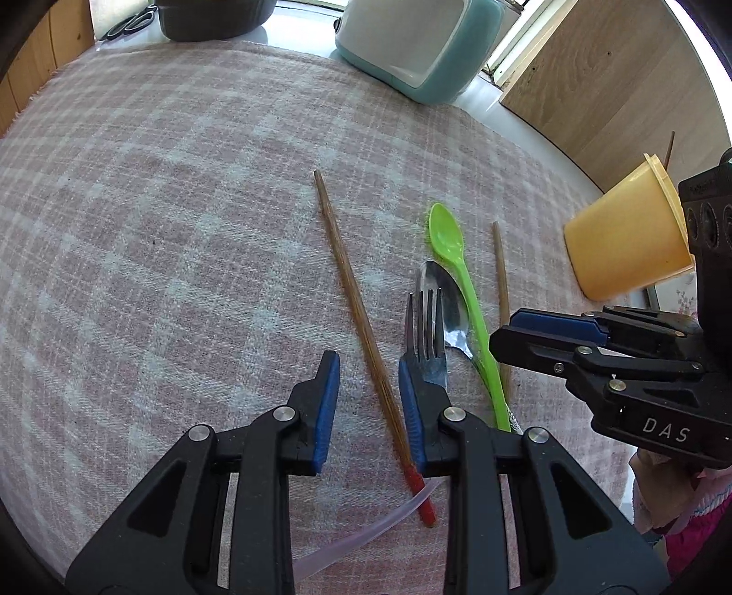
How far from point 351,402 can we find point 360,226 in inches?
3.85

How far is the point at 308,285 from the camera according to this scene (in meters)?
0.142

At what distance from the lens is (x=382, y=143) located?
194mm

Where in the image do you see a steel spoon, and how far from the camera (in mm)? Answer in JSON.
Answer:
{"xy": [451, 301], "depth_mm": 155}

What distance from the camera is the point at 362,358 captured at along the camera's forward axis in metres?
0.139

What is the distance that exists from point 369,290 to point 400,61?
0.218 meters

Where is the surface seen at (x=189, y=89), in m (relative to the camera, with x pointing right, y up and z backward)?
(-0.149, 0.168, -0.156)

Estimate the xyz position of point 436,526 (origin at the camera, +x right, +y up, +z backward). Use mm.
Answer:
(40, -138, -117)

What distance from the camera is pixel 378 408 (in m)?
0.133

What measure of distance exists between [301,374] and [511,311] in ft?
0.486

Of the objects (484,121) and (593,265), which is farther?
(484,121)

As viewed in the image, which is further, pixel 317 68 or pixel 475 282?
pixel 317 68

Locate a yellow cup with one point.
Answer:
[627,247]

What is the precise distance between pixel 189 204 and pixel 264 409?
11.7cm

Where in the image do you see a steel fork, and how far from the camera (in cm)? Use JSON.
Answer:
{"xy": [425, 320], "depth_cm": 14.6}

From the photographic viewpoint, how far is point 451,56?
0.154 meters

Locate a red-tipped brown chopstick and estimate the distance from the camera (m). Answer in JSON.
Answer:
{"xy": [347, 279], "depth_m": 0.148}

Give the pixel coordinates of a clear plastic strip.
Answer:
[366, 536]

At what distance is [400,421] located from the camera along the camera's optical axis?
0.433 ft

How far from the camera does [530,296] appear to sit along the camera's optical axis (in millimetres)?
196

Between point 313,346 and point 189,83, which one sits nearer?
point 313,346

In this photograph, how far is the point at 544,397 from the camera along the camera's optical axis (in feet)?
0.559

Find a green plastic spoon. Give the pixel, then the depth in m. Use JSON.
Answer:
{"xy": [446, 235], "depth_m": 0.174}
